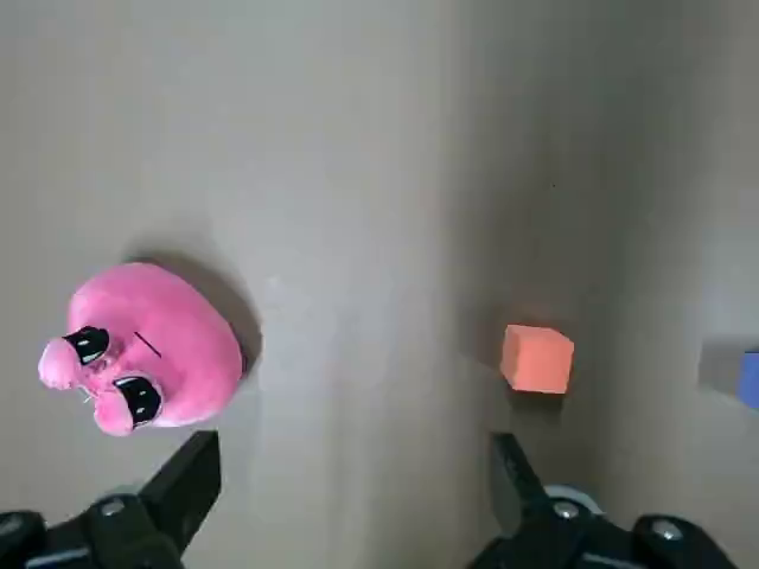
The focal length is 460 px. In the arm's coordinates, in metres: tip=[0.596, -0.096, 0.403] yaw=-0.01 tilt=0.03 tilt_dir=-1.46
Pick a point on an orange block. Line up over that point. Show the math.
Orange block: at (537, 358)
Where the gripper would land: (379, 279)
Error right in the image ≈ 0.176 m
Error up in the image ≈ -0.080 m
Image right, in the arm's axes = (cos(yaw), sin(yaw)) = (cos(-0.01), sin(-0.01)) = (1.000, -0.010)
Image up, in the arm's axes = (-sin(yaw), cos(yaw)) = (0.010, 1.000)
Move = error right × image right + error up × image up = 0.176 × (1.000, -0.010) + (-0.080) × (0.010, 1.000) = (0.175, -0.082) m
New position = tip + move = (0.596, -0.096) + (0.175, -0.082) = (0.771, -0.178) m
Distance to move = √(0.175² + (-0.082)²) = 0.193 m
Already lined up (within 0.02 m)? 0.193 ≥ 0.02, so no
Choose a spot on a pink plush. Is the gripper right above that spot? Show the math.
Pink plush: at (141, 360)
Where the gripper would land: (379, 279)
Error right in the image ≈ -0.221 m
Error up in the image ≈ -0.058 m
Image right, in the arm's axes = (cos(yaw), sin(yaw)) = (cos(-0.01), sin(-0.01)) = (1.000, -0.010)
Image up, in the arm's axes = (-sin(yaw), cos(yaw)) = (0.010, 1.000)
Move = error right × image right + error up × image up = -0.221 × (1.000, -0.010) + (-0.058) × (0.010, 1.000) = (-0.222, -0.056) m
New position = tip + move = (0.596, -0.096) + (-0.222, -0.056) = (0.374, -0.152) m
Distance to move = √((-0.222)² + (-0.056)²) = 0.229 m
Lined up (within 0.02 m)? 0.229 ≥ 0.02, so no
